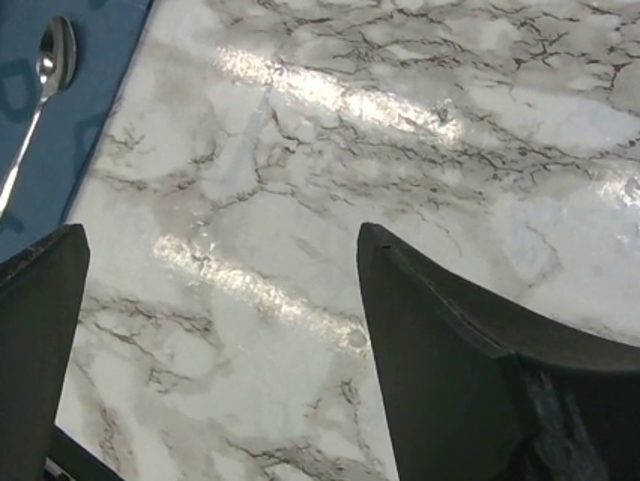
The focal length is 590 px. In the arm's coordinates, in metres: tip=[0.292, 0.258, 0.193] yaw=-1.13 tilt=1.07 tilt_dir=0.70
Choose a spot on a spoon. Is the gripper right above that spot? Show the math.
Spoon: pixel (56, 60)
Where the gripper would land: (376, 241)
Offset right in the picture ≈ -0.199 m
Offset up in the picture ≈ 0.120 m
Picture right, in the arm's axes = (cos(yaw), sin(yaw)) = (cos(-1.13), sin(-1.13)) = (0.427, -0.904)
Picture up, in the arm's axes = (-sin(yaw), cos(yaw)) = (0.904, 0.427)
Move = offset right * picture right + offset up * picture up = -0.199 * (0.427, -0.904) + 0.120 * (0.904, 0.427) = (0.024, 0.231) m
Goal = tip + move = (0.292, 0.258) + (0.024, 0.231) = (0.316, 0.489) m
Length of the move = sqrt(0.024^2 + 0.231^2) = 0.232 m
Lined up (within 0.02 m)? 0.232 >= 0.02, so no
